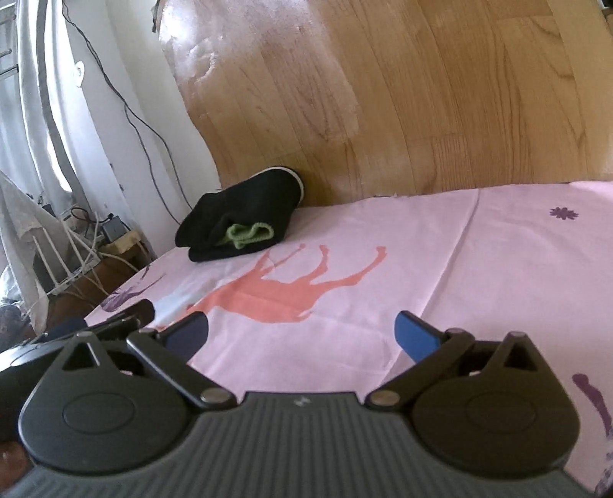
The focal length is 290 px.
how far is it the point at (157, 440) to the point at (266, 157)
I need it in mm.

495

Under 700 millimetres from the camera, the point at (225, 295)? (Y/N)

Y

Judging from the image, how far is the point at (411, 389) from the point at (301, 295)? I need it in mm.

193

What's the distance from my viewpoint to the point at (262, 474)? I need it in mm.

36

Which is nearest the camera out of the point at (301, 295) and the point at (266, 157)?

point at (301, 295)

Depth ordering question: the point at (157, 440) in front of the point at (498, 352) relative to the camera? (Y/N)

Y

